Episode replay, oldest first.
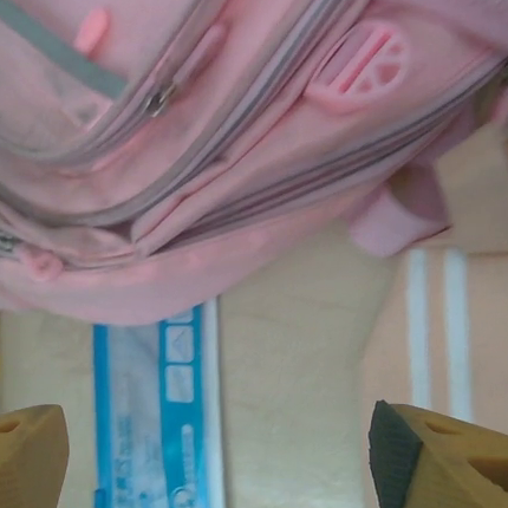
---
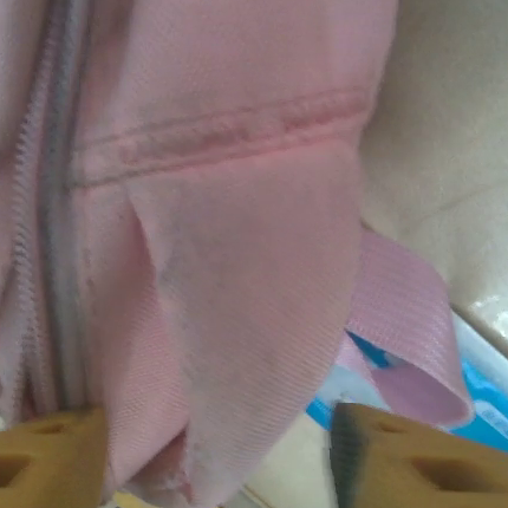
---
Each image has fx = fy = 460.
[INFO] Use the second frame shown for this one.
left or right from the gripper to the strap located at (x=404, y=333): right
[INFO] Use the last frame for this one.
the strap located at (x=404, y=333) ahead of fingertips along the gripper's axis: 4.0 cm
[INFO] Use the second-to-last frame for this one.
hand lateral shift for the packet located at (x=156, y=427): 3.7 cm to the left
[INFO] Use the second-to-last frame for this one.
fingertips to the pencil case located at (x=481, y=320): 12.7 cm
